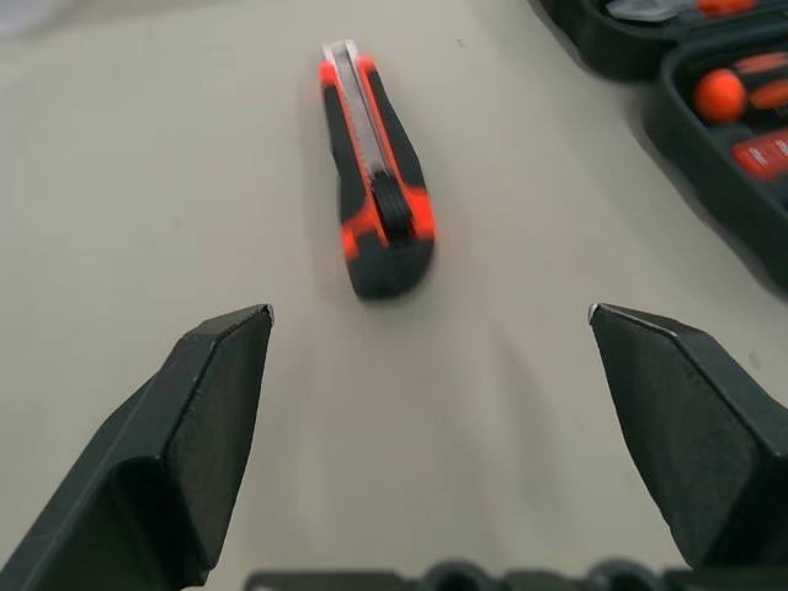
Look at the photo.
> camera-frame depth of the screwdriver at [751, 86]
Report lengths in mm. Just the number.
217
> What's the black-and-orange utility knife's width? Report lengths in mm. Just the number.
34
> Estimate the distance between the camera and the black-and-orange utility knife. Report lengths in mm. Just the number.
189
